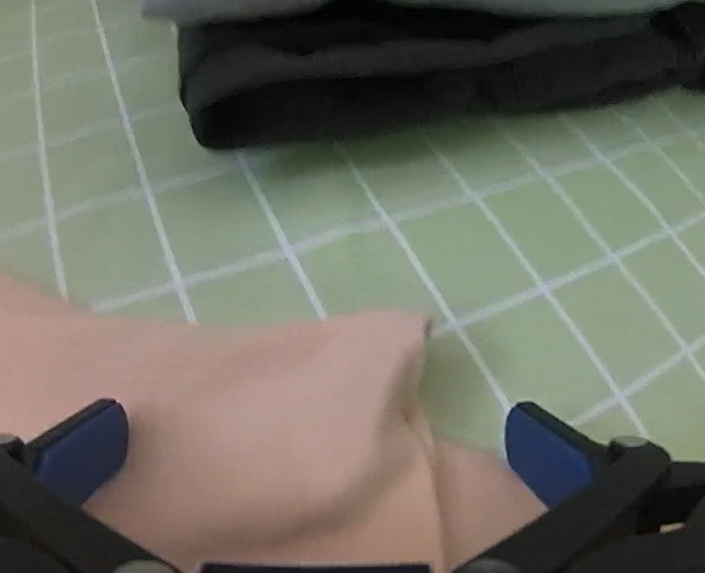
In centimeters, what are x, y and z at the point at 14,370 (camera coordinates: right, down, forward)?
(-10.2, 2.6, 15.6)

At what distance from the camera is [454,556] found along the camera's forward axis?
0.138 m

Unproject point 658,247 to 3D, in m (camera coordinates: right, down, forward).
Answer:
(0.124, -0.015, 0.215)

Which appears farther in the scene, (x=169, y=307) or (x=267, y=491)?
(x=169, y=307)

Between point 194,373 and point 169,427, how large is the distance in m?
0.018

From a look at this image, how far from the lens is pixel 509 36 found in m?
0.202

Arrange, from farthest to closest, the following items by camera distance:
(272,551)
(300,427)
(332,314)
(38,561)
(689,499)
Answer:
(332,314) → (300,427) → (272,551) → (689,499) → (38,561)

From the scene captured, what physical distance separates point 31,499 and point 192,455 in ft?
0.270

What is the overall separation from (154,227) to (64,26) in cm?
17.6

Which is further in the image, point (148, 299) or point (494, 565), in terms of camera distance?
point (148, 299)

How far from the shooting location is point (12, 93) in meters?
0.237

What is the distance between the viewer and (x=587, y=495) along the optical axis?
73 millimetres

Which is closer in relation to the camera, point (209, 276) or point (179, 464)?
point (179, 464)

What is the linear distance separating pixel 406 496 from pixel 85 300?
0.377 ft

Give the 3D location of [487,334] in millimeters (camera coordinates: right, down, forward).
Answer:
(43, 15, 182)

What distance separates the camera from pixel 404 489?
14.9 centimetres

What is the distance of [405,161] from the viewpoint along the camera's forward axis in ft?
0.744

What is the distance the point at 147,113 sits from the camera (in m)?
0.232

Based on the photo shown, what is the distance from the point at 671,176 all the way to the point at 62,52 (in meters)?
0.309

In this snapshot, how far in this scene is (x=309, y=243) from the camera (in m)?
0.197

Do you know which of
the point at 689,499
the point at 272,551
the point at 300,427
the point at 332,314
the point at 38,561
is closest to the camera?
the point at 38,561

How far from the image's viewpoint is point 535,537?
64mm

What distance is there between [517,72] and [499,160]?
0.038 metres
